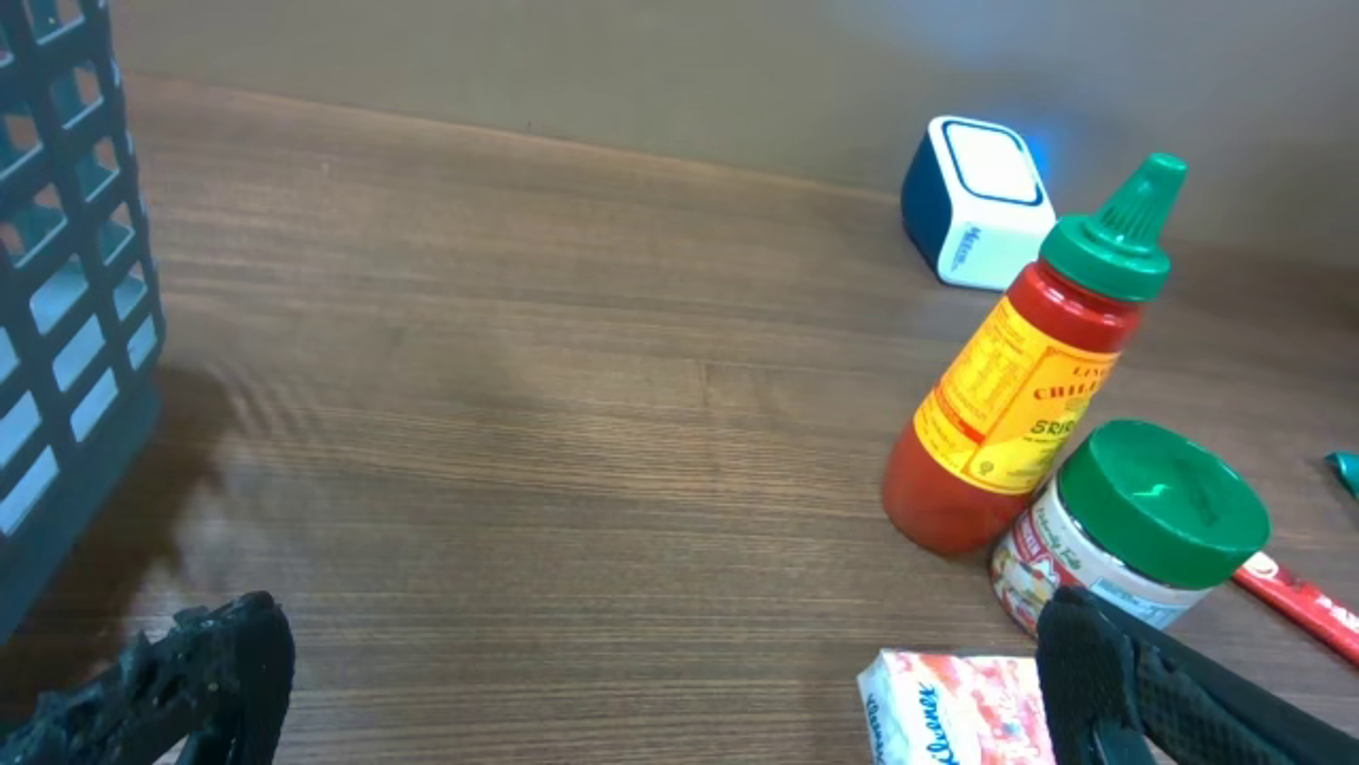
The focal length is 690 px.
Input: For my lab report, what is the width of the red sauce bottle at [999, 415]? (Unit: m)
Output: 0.048
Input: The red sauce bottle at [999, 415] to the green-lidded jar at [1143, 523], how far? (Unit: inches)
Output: 2.4
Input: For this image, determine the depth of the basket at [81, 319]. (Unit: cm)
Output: 21.5
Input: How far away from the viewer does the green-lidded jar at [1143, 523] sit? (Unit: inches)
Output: 9.5
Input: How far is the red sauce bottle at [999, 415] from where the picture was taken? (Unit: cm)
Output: 27.0
